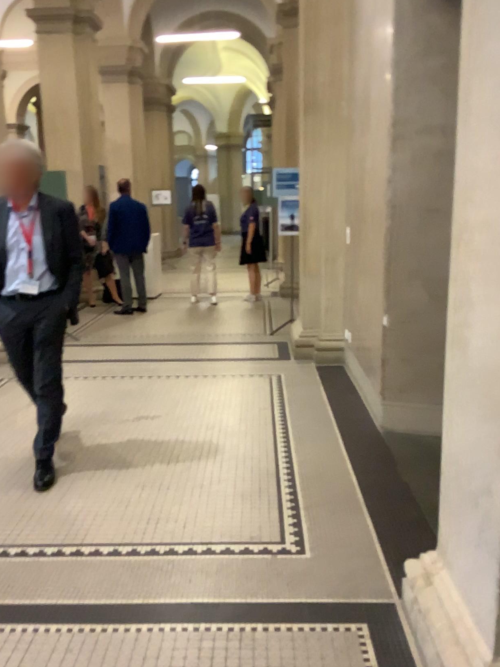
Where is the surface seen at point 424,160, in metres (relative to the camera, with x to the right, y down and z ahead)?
(1.00, -1.00, 3.72)

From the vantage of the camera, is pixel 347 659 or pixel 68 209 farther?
pixel 68 209

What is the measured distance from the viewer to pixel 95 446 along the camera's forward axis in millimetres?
3893

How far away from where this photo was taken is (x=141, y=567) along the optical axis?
2577mm

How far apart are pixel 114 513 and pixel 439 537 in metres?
1.68

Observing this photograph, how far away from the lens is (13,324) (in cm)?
338

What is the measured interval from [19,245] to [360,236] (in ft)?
6.64

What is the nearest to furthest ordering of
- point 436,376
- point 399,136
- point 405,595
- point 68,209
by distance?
point 405,595, point 68,209, point 399,136, point 436,376

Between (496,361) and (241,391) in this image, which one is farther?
(241,391)

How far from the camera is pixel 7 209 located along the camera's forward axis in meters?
3.27

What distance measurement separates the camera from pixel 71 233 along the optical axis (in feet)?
11.2

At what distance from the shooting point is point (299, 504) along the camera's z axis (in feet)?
10.1

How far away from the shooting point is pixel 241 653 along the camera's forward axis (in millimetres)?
2079

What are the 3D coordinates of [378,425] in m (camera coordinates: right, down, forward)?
(0.82, 0.58, 4.09)

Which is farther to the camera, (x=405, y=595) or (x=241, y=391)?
(x=241, y=391)

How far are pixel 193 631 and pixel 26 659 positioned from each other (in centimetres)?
54

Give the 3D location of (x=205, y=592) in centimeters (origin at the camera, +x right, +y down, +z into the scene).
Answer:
(-17, 97, 241)

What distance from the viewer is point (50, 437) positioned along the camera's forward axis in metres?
3.40

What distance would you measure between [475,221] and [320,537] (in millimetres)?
1620

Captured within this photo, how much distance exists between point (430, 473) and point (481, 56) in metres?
2.39

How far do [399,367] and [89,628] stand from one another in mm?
2440

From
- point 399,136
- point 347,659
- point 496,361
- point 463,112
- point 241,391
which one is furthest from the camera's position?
point 241,391

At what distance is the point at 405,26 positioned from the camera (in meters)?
3.58
